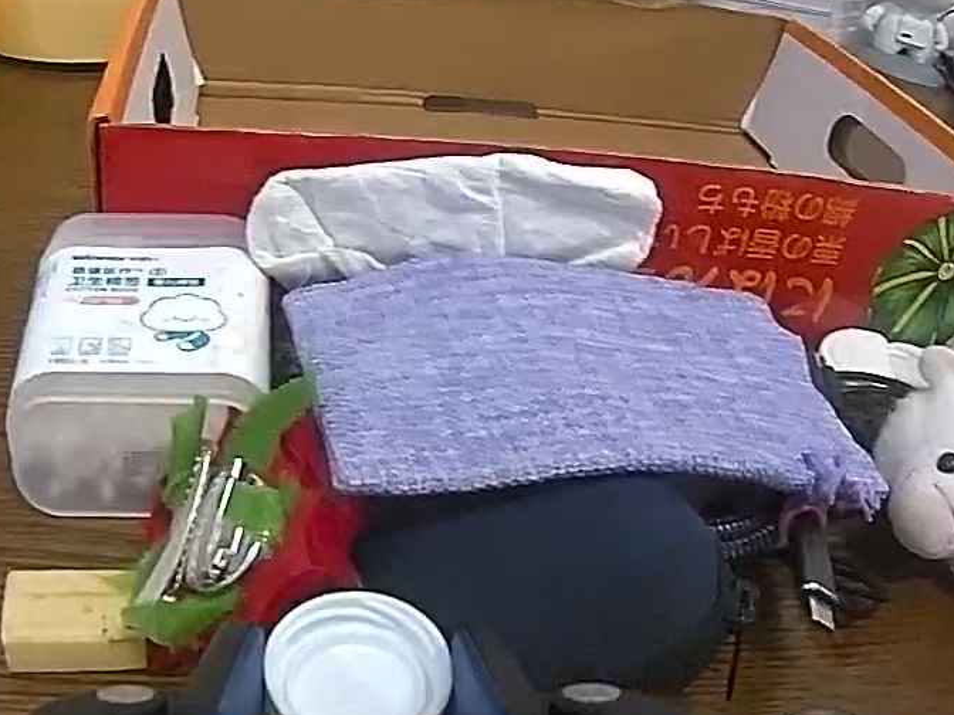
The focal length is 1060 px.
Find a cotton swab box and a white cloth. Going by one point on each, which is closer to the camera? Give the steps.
Cotton swab box: pixel (144, 351), depth ≈ 24.7 cm
White cloth: pixel (456, 209), depth ≈ 28.0 cm
Comparison: 24.7 < 28.0
Closer: cotton swab box
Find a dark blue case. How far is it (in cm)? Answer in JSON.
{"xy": [555, 571], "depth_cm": 20.6}
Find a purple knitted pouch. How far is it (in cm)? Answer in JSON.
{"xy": [541, 386], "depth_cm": 23.4}
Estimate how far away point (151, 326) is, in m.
0.255
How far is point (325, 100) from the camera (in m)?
0.508
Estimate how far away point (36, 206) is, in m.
0.397
